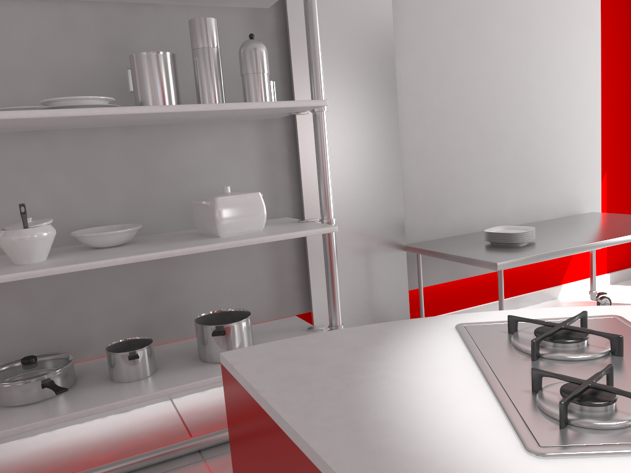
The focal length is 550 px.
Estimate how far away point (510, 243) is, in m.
2.846
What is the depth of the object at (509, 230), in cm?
284.8
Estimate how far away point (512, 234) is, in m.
2.841
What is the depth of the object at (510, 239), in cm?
285.4
